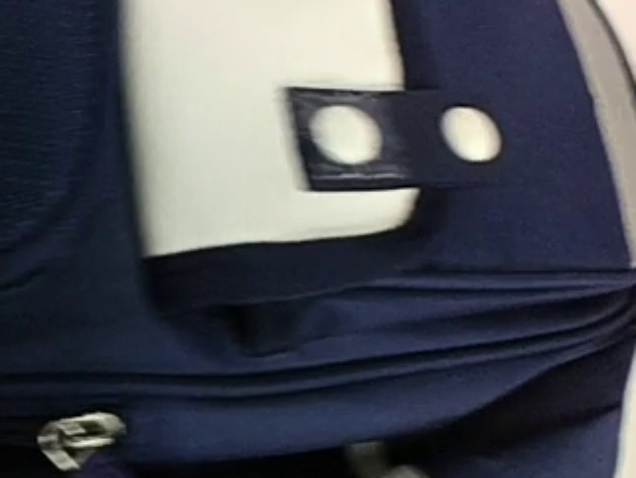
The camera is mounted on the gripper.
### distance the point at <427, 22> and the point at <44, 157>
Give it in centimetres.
10.5

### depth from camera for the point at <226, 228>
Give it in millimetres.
134

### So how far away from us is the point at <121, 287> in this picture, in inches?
5.0

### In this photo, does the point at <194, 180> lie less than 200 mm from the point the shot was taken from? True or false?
true

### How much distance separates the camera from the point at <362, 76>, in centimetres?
15.5

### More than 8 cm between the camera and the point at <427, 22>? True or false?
true

